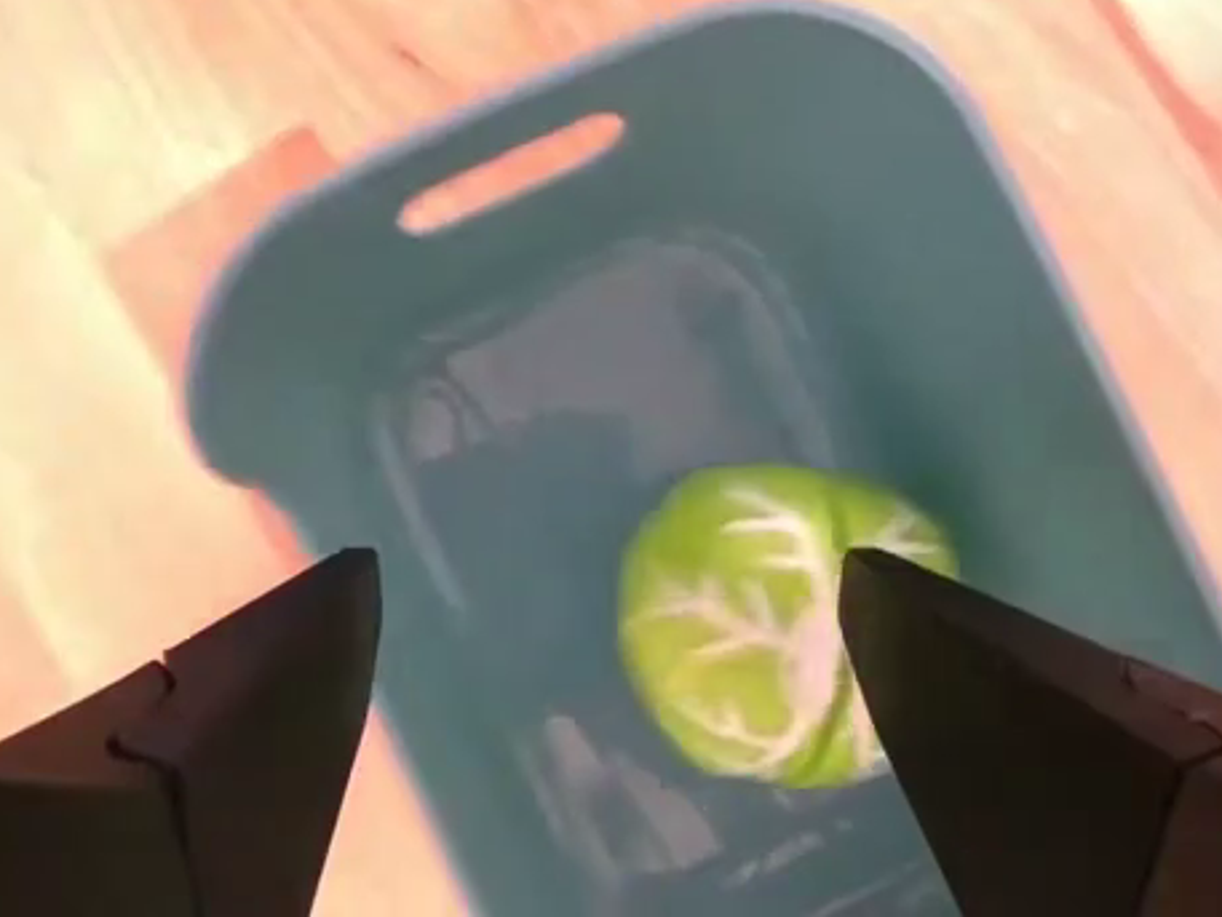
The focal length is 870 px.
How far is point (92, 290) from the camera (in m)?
0.165
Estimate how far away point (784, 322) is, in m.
0.163
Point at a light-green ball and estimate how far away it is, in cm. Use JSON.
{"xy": [752, 626], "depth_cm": 11.8}
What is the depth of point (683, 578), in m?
0.122
